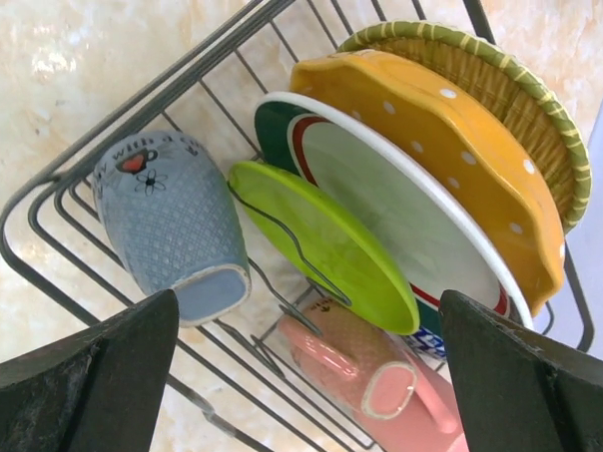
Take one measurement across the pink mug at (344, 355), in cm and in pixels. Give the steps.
Actual size ≈ 10.4 cm
Edge pixels: (282, 317), (411, 396)
Size in the image = √((411 - 282)² + (396 - 317)²) = 151 px
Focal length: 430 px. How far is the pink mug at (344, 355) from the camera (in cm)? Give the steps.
Distance = focal length × actual size / size in the image = 430 × 10.4 / 151 = 29.6 cm
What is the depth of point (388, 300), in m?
0.251
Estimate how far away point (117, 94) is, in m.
0.263
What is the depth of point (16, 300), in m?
0.269
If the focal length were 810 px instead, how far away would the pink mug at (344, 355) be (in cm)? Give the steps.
Distance = focal length × actual size / size in the image = 810 × 10.4 / 151 = 55.8 cm
